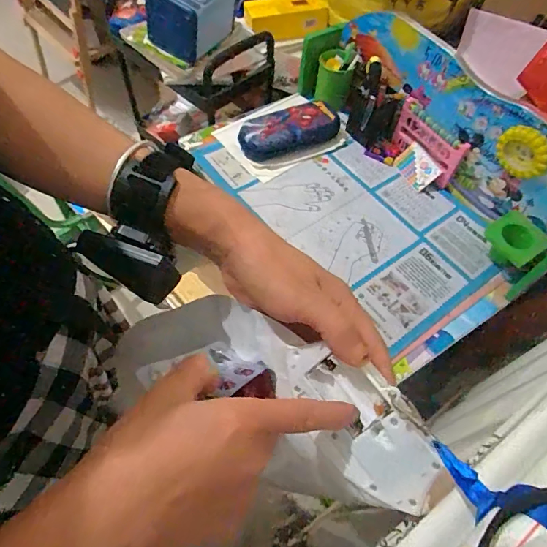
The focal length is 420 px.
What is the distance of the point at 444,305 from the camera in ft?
2.448

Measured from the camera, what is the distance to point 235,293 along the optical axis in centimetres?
29.4

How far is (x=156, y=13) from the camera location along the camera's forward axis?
0.884 meters

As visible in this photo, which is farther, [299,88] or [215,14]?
[299,88]

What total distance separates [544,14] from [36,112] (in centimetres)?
111.0

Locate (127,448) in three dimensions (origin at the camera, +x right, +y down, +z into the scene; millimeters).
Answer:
(-68, 82, 194)

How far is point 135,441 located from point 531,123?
0.771 m

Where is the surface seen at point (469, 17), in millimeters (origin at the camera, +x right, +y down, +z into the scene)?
(474, -615, 1029)

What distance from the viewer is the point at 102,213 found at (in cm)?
30.3

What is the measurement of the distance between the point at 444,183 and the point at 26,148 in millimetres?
810

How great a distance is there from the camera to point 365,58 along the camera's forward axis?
2.998 feet

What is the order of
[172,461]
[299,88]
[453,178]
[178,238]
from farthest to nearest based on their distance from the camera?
[299,88]
[453,178]
[178,238]
[172,461]

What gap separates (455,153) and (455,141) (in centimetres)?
2.4

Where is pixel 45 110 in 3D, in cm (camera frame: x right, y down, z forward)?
(-14.4, -10.2, 27.1)

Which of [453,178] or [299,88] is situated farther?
[299,88]

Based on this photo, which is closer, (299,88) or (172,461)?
(172,461)

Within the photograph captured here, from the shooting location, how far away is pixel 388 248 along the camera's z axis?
0.806 meters

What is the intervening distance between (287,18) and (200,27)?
386mm

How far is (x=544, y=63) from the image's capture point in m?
0.703

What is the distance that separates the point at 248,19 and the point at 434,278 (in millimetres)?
866

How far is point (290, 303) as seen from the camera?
9.84 inches

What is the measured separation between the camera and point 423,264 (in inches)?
31.21

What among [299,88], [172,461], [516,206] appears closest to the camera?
[172,461]
